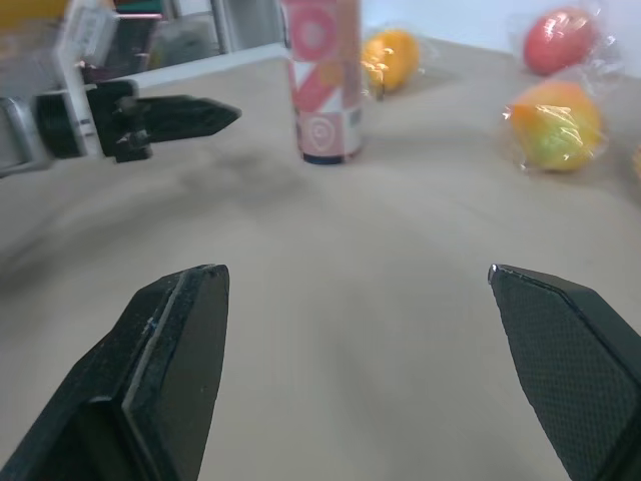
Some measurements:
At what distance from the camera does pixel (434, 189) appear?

Approx. 32.1 centimetres

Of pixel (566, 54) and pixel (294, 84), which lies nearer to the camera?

Pixel (294, 84)

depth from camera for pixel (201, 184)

Approx. 34.7 centimetres

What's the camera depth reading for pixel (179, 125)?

Approx. 31.6 centimetres

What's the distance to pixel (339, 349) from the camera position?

Approx. 20.0 centimetres

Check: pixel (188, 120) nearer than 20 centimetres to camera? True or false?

False

